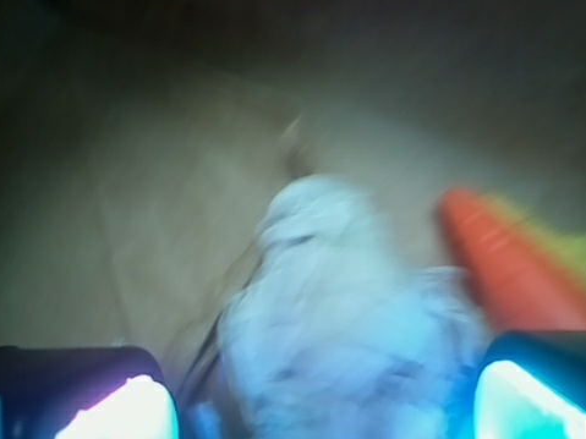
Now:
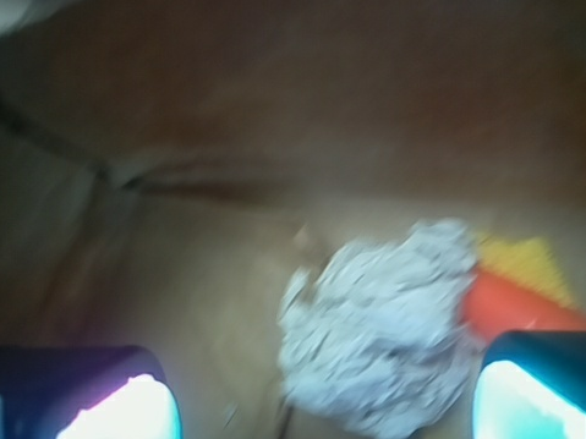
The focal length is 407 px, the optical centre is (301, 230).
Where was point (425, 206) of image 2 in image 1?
[476, 173]
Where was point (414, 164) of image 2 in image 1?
[483, 114]
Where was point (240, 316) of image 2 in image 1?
[184, 250]
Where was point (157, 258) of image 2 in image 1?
[78, 133]
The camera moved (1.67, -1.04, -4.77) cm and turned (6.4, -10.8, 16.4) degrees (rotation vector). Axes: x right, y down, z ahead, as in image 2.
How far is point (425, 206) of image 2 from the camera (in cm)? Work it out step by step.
In image 1: (476, 173)
Lens distortion: small
Corrected for the turn = (476, 173) rotated by (-6.4, 10.8, -16.4) degrees = (551, 152)
Parallax in x = 551 - 425 = 126 px
Pixels from centre = 551 - 301 = 250 px
Depth = (focal length * move right - pixels from centre * move ahead) / parallax = (407 * 1.67 - 250 * (-4.77)) / 126 = (679.69 - (-1192.5)) / 126 = 1872.19 / 126 = 14.9 cm
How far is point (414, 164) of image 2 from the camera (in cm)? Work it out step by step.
In image 1: (483, 114)
Lens distortion: small
Corrected for the turn = (483, 114) rotated by (-6.4, 10.8, -16.4) degrees = (537, 92)
Parallax in x = 537 - 414 = 123 px
Pixels from centre = 537 - 301 = 236 px
Depth = (focal length * move right - pixels from centre * move ahead) / parallax = (407 * 1.67 - 236 * (-4.77)) / 123 = (679.69 - (-1125.72)) / 123 = 1805.41 / 123 = 14.7 cm
